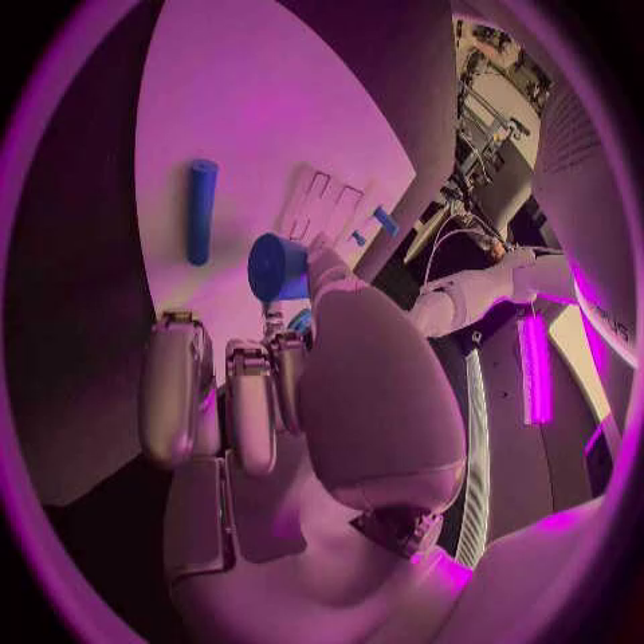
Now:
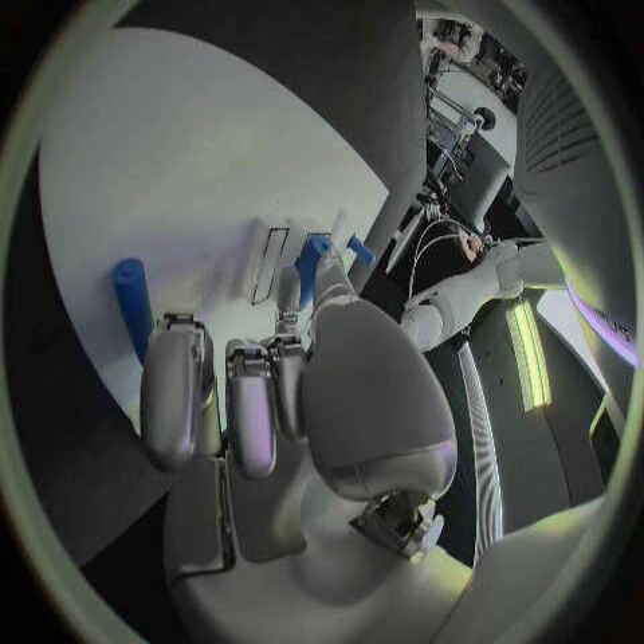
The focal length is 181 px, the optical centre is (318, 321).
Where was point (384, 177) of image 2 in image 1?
[413, 159]
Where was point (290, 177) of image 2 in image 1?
[336, 134]
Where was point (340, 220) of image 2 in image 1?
[371, 185]
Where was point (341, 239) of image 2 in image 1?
[369, 206]
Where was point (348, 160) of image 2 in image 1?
[383, 133]
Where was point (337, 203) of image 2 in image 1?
[369, 169]
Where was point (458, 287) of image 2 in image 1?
[473, 282]
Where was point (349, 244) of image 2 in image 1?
[375, 214]
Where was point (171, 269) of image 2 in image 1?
[234, 179]
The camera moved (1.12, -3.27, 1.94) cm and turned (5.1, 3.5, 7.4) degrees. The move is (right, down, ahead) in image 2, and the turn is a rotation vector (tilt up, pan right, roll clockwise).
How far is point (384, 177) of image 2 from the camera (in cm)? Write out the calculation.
Same point in image 1: (413, 159)
Lens distortion: too large to triangulate
Depth by eye ≈ 23.4 cm
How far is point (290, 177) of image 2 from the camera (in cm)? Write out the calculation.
Same point in image 1: (336, 134)
Lens distortion: too large to triangulate
Depth by eye ≈ 10.8 cm
